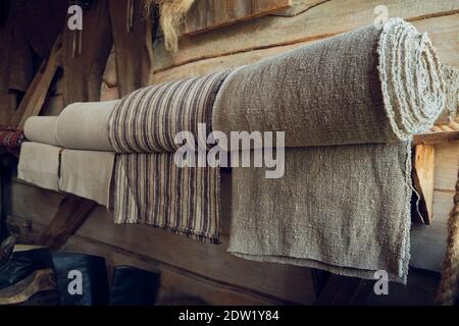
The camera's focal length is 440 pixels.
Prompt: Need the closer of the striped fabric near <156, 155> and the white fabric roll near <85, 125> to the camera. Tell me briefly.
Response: Going with the striped fabric.

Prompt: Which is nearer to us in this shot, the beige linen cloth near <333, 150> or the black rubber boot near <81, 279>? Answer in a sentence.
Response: The closer one is the beige linen cloth.

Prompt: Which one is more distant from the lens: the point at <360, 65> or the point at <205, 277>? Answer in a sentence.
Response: The point at <205, 277> is deeper.

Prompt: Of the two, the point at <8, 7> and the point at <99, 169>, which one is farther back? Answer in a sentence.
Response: It would be the point at <8, 7>.

